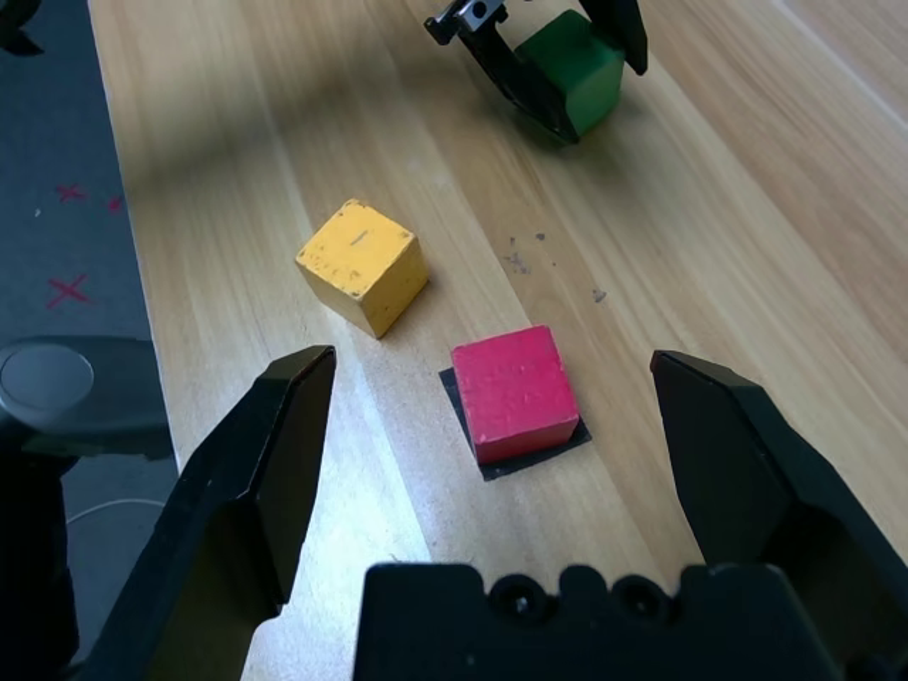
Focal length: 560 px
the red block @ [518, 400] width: 4.0 centimetres.
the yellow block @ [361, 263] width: 5.3 centimetres.
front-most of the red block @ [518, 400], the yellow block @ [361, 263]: The red block.
